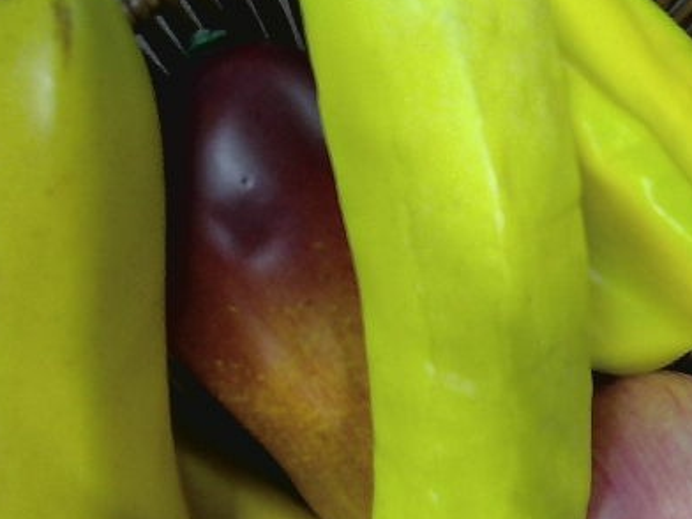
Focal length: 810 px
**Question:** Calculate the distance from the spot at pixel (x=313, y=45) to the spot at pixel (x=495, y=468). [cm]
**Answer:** Roughly 7.4cm in a straight line.

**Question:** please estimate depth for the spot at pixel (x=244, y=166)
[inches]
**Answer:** Close to 6.3in.

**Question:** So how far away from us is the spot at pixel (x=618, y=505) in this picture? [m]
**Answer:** Approximately 0.161m.

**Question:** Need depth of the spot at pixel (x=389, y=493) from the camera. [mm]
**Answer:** 142mm or so.

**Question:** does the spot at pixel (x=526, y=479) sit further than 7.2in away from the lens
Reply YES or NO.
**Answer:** NO.

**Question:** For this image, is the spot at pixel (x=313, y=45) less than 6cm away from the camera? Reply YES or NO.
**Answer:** NO.

